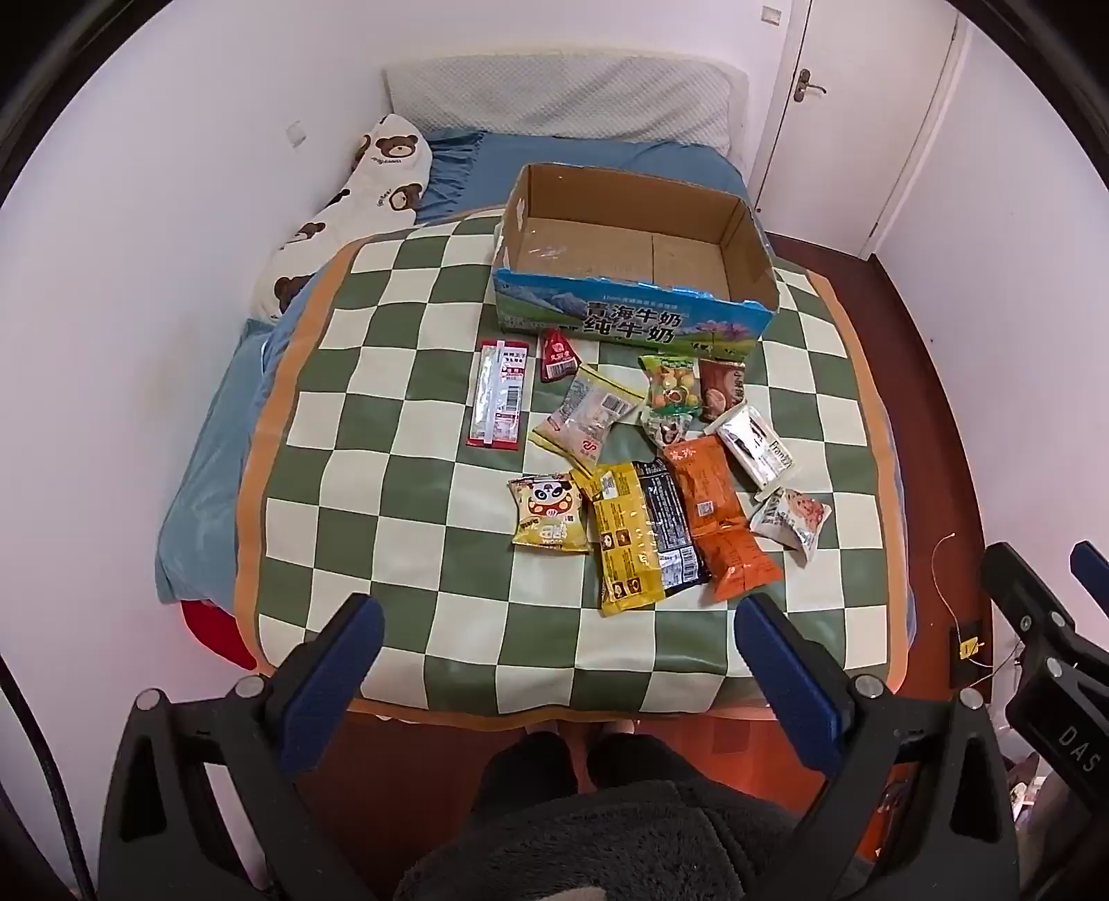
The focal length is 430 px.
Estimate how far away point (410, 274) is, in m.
0.543
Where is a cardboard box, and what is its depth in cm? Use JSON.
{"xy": [625, 258], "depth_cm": 56.8}
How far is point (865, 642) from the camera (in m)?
0.392
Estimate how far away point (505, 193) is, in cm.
120.8
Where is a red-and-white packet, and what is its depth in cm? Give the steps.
Location: (494, 427)
Edge pixels: (474, 391), (520, 396)
Span in the image = sqrt((520 - 474)^2 + (396 - 391)^2) = 46 px
Actual span: about 5.5 cm
Depth = focal length * actual span / span in the image = 430 * 5.5 / 46 = 51.4 cm
